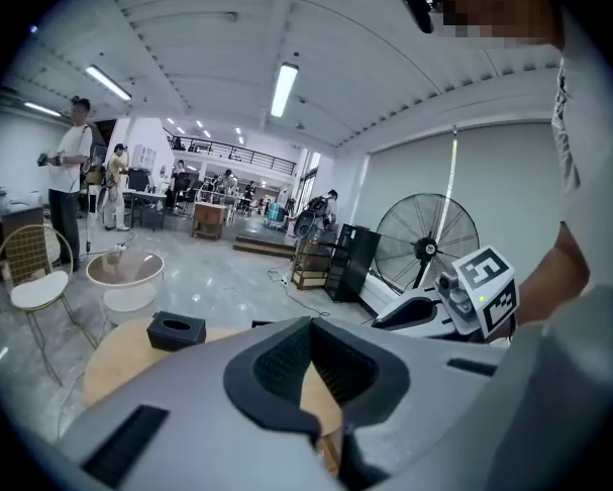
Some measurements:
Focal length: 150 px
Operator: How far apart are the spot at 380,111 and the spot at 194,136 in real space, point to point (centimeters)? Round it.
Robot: 543 cm
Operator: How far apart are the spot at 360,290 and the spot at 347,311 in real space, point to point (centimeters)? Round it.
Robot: 42 cm
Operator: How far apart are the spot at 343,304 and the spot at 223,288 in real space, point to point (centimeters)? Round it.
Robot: 164 cm
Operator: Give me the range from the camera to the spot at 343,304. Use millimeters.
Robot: The camera is 2079 mm from the spot at 343,304.
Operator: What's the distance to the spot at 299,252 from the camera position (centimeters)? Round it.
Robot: 249 cm, roughly.
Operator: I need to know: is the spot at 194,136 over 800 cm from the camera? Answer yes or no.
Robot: No.
